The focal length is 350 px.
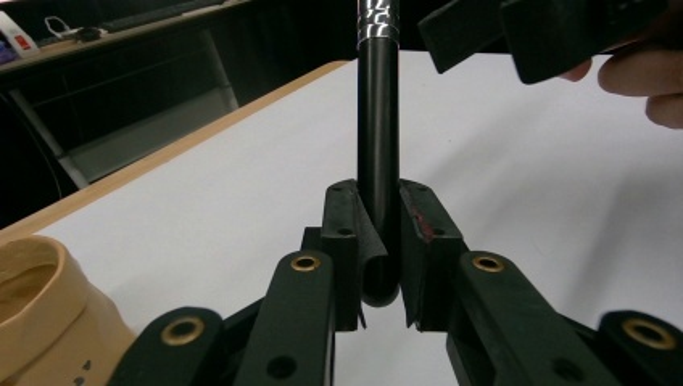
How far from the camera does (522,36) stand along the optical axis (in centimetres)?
9.5

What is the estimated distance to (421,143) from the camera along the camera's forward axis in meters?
0.315

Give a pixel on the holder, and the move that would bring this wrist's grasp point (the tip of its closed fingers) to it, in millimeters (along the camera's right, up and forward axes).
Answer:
[39,306], offset (-121, -34, 14)

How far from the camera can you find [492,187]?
0.249 m

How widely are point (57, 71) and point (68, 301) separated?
103.8 cm

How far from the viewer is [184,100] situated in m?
1.652

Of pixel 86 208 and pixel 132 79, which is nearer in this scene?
pixel 86 208

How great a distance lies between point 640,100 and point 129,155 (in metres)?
1.734

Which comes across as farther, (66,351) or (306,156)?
(306,156)

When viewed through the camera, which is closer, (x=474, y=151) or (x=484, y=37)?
(x=484, y=37)

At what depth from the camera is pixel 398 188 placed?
3.49 inches

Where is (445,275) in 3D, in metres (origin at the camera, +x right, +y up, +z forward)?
(0.021, -0.017, 0.072)

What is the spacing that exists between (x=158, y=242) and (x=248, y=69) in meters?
1.795

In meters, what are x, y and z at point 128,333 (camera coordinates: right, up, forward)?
(-0.104, -0.068, 0.169)

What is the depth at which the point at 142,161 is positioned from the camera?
44.7cm

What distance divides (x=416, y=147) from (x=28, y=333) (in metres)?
0.275

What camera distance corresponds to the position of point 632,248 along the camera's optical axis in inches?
7.42

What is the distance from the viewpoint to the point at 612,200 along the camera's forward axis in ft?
0.719

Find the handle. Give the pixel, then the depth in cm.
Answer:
(379, 145), 8.7 cm
